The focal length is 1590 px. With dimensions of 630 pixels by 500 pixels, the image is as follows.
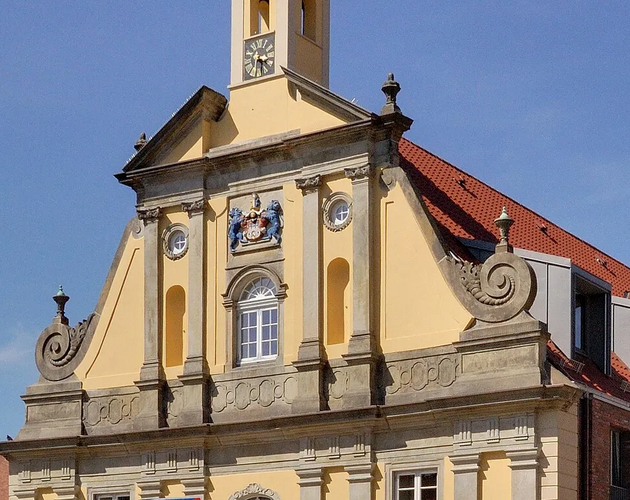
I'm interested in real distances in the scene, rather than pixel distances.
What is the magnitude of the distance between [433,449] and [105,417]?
9188 mm

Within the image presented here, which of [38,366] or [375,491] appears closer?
[375,491]

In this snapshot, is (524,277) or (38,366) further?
(38,366)

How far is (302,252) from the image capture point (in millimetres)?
34750

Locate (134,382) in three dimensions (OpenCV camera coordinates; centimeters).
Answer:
(-424, 311, 3725)

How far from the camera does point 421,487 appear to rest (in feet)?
106

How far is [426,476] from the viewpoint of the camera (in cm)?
3216

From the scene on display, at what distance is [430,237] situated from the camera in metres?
33.2

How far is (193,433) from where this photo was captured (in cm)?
3526

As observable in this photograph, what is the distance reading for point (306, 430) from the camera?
33478mm

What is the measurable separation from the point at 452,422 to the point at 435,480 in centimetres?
134

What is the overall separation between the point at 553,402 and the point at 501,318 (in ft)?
7.57

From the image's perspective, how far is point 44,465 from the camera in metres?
37.9

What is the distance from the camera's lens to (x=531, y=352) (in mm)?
30949

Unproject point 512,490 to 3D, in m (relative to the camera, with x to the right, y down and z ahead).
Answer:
(3.78, 4.61, 30.54)

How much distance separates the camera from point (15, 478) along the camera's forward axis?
3841 centimetres

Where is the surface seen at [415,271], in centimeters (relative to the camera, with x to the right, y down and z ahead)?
(210, 46, 3325)

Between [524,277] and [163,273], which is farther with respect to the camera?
[163,273]

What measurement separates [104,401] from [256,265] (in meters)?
5.26

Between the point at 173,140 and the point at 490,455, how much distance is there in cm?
1151

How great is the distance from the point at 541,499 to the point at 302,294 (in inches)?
287
